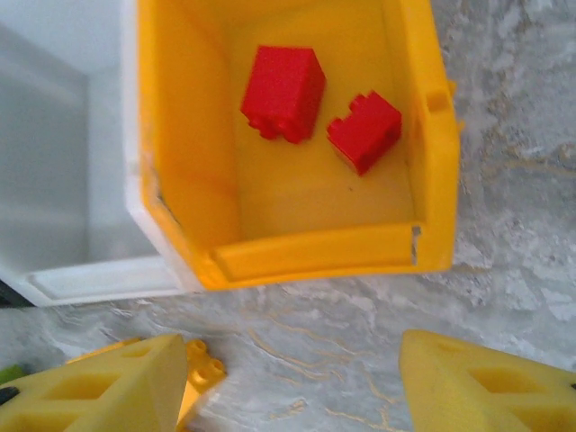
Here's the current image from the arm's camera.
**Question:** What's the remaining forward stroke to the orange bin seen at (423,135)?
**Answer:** about 51 mm

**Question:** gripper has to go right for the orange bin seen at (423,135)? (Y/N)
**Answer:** Y

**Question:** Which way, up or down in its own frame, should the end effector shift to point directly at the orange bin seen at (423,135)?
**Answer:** up

